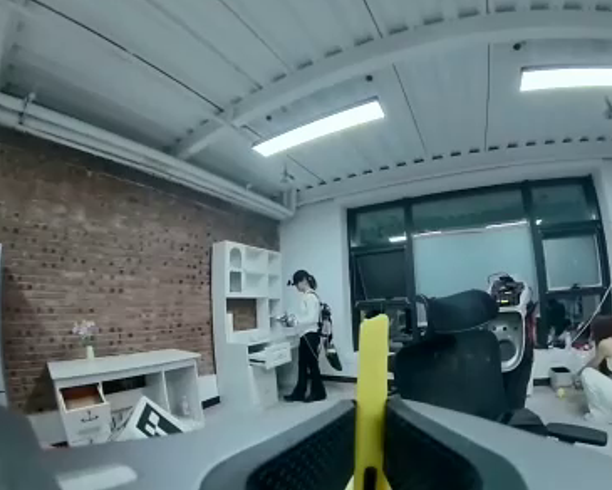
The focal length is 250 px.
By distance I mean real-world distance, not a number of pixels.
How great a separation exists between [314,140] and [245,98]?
0.871 m

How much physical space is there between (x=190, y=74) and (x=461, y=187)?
3.205 meters

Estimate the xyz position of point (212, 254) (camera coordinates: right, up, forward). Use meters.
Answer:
(-1.150, -0.099, 3.132)

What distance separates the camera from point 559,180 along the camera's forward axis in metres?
2.195

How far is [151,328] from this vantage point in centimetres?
238.7

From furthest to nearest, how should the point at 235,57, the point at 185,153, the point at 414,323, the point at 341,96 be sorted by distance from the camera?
the point at 414,323, the point at 185,153, the point at 341,96, the point at 235,57

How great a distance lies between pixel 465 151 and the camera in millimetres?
2600

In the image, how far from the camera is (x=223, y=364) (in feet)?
8.972

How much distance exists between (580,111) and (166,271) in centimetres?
454.2

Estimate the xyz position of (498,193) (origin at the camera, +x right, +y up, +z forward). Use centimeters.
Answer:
(248.0, 75.6, 268.7)

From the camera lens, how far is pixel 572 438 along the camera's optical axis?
369 mm

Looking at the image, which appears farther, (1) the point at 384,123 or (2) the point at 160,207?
(2) the point at 160,207

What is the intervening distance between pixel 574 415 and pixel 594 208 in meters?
2.524

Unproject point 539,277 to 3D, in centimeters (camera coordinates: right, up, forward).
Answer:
(272.2, -32.9, 215.1)

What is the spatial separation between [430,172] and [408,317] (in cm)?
194.4

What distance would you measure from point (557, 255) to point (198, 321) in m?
4.365

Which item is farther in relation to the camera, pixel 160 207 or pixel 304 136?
pixel 160 207

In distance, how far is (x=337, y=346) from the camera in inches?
130.12

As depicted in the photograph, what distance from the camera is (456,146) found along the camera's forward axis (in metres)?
2.537

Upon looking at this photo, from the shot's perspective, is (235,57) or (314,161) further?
(314,161)

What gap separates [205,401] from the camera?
259.5 cm

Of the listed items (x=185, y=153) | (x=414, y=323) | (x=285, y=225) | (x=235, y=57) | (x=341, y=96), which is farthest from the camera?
(x=285, y=225)

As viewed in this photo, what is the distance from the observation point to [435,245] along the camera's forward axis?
3066mm
